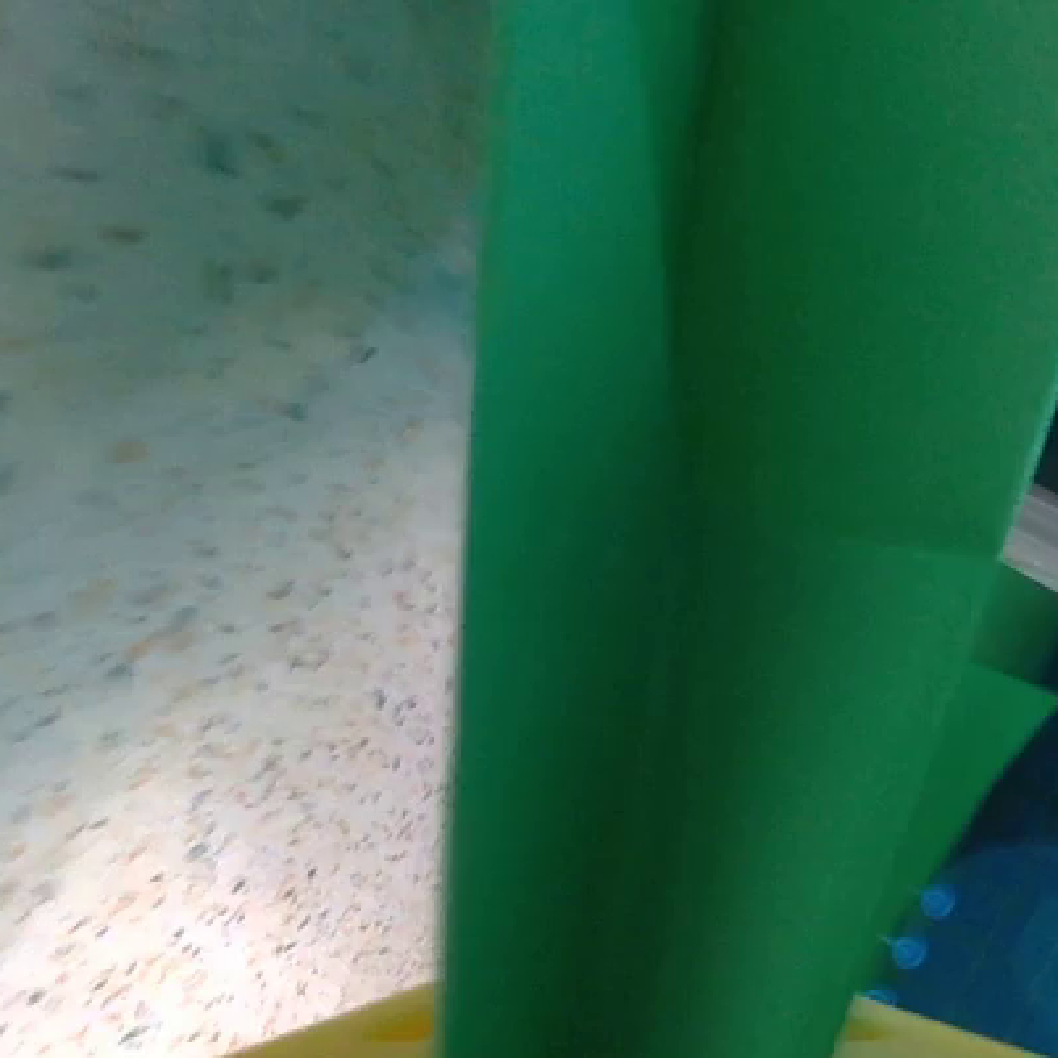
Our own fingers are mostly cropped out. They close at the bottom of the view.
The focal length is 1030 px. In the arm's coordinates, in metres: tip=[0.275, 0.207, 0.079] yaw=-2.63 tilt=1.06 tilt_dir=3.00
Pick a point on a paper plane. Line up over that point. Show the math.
Paper plane: at (814, 530)
Where the gripper would land: (107, 651)
Error right in the image ≈ 0.018 m
Error up in the image ≈ 0.053 m
Image right, in the arm's axes = (cos(yaw), sin(yaw)) = (cos(-2.63), sin(-2.63)) = (-0.872, -0.490)
Image up, in the arm's axes = (-sin(yaw), cos(yaw)) = (0.490, -0.872)
Move = error right × image right + error up × image up = 0.018 × (-0.872, -0.490) + 0.053 × (0.490, -0.872) = (0.010, -0.055) m
Goal = tip + move = (0.275, 0.207) + (0.010, -0.055) = (0.285, 0.152) m
Length of the move = √(0.010² + (-0.055)²) = 0.056 m
Lined up already (within 0.02 m)? 0.056 ≥ 0.02, so no
